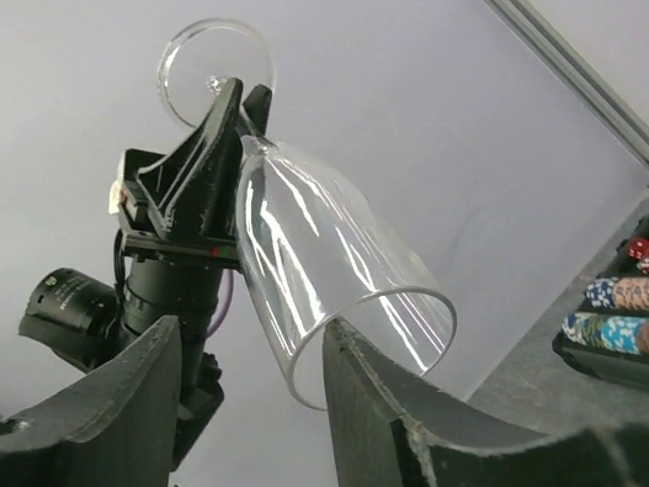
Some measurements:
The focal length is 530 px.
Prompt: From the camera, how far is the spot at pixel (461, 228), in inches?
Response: Close to 34.6 in.

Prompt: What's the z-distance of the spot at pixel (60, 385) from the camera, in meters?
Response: Approximately 0.759 m.

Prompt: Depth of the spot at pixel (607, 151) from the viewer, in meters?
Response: About 0.923 m from the camera.

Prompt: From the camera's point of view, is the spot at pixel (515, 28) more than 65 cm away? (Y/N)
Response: Y.

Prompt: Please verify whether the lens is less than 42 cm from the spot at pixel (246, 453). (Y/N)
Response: N.

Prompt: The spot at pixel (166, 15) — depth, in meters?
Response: The camera is 0.770 m from the spot at pixel (166, 15).

